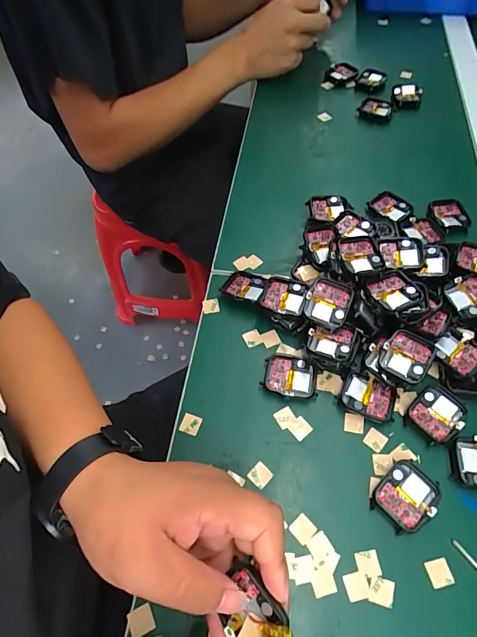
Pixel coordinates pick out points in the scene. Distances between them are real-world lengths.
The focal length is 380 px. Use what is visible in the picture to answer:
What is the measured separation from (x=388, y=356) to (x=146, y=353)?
92.4cm

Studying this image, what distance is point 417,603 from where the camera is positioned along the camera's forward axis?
0.800ft

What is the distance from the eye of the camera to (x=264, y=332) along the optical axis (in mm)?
354

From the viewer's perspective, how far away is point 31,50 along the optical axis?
1.572 ft

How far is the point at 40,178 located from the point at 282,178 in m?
1.493

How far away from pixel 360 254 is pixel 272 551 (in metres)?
0.250

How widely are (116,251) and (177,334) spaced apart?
323 millimetres

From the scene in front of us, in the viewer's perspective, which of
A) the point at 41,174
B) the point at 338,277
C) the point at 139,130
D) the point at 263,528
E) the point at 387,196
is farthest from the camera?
the point at 41,174

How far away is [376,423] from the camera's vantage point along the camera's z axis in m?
0.305

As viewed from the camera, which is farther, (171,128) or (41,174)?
(41,174)

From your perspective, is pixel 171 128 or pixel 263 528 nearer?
pixel 263 528

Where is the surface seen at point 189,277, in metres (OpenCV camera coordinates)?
(-0.127, -0.106, 1.000)

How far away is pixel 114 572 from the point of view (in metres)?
0.199

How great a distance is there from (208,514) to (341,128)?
491 mm

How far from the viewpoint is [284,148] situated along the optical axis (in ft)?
1.692

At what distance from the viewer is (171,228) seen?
737 mm

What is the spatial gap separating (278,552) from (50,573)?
15.1 cm

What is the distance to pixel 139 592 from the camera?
0.642ft

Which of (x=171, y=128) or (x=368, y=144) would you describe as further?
(x=171, y=128)

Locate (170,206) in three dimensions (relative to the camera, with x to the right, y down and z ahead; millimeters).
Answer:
(-123, -203, 696)

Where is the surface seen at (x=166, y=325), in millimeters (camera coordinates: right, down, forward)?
(-223, 23, 1188)

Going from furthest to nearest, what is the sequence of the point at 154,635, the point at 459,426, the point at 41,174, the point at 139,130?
the point at 41,174 > the point at 139,130 > the point at 459,426 > the point at 154,635

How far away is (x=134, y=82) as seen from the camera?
56.7 cm
